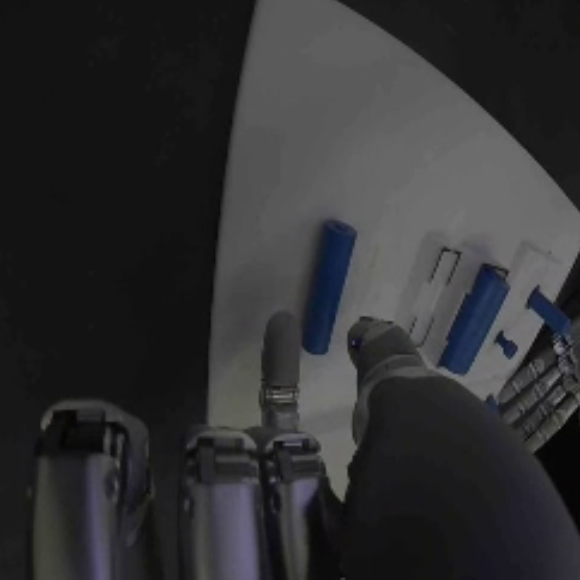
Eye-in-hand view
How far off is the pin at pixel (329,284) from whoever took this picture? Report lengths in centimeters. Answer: 14.1
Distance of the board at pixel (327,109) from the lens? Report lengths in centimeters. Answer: 12.2
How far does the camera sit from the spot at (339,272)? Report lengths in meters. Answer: 0.139
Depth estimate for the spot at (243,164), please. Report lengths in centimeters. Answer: 11.7
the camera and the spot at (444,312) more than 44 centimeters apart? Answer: nope
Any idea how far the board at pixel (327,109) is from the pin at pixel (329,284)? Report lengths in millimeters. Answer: 58
